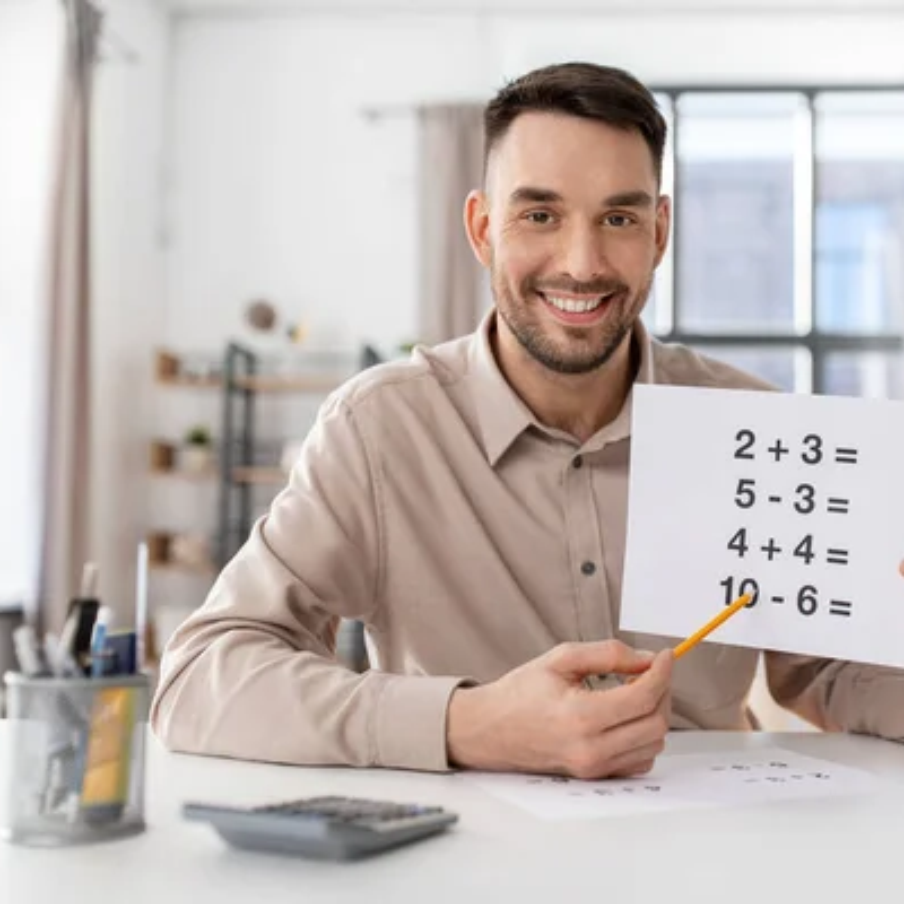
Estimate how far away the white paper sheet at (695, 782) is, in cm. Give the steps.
Edges: (504, 800), (857, 769)
Actual size ~ 27.6 cm
Apparent size = sqrt((857 - 504)**2 + (800 - 769)**2) = 354 px
Focal length ~ 1230 px
Distance from the camera = focal length * actual size / apparent size = 1230 * 27.6 / 354 = 95.9 cm
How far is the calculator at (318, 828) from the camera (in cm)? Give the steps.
Edges: (187, 820), (457, 820)
Actual size ~ 15.5 cm
Apparent size = 457 - 187 = 270 px
Distance from the camera = focal length * actual size / apparent size = 1230 * 15.5 / 270 = 70.6 cm
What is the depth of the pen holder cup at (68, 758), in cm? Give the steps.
Edges: (79, 677), (78, 843)
Actual size ~ 9.9 cm
Apparent size = sqrt((79 - 78)**2 + (843 - 677)**2) = 166 px
Distance from the camera = focal length * actual size / apparent size = 1230 * 9.9 / 166 = 73.4 cm
